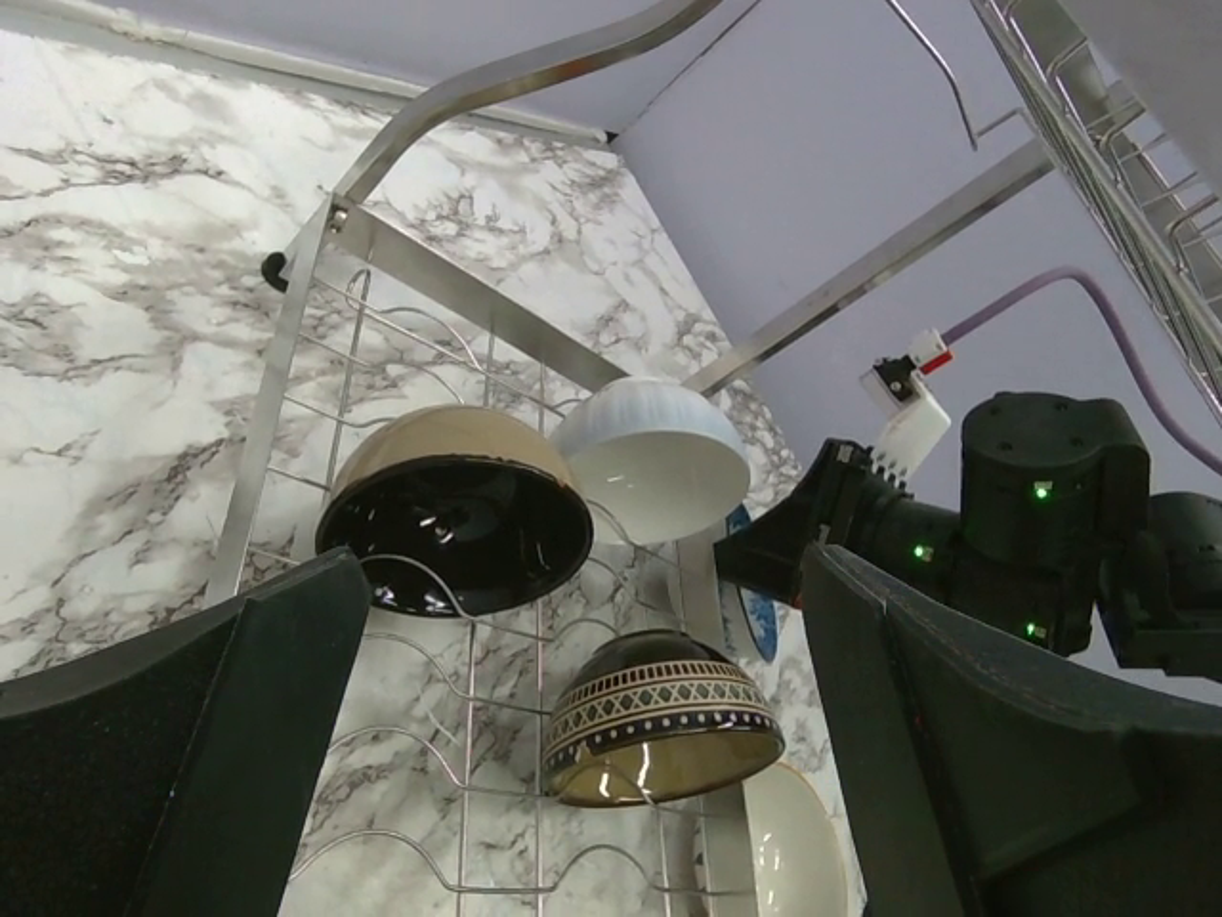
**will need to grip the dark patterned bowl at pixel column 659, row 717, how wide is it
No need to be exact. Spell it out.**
Nine centimetres.

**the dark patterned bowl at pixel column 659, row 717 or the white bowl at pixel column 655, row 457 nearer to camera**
The dark patterned bowl.

